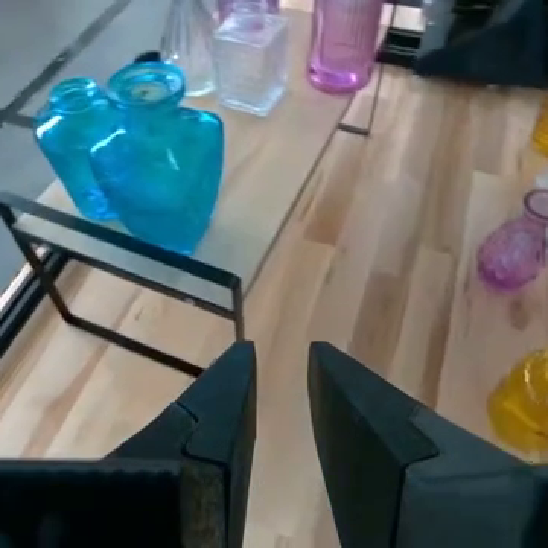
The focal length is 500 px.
Query: Should the photographer's focus distance for the big teal vase at pixel (157, 157) be set farther or nearer compared with that for the tall pink vase at pixel (347, 73)?
A: farther
B: nearer
Result: B
Query: Considering only the big teal vase at pixel (157, 157) and the tall pink vase at pixel (347, 73), is the big teal vase at pixel (157, 157) in the background or the foreground?
A: the background
B: the foreground
Result: B
Query: From the camera's view, which way should the tall pink vase at pixel (347, 73) be slid if it is meant to get closer to the big teal vase at pixel (157, 157) sideways: left or right?
A: left
B: right
Result: A
Query: Scanning the picture left to right like English text, which would you reach first, the tall pink vase at pixel (347, 73) or the big teal vase at pixel (157, 157)?
A: the big teal vase
B: the tall pink vase
Result: A
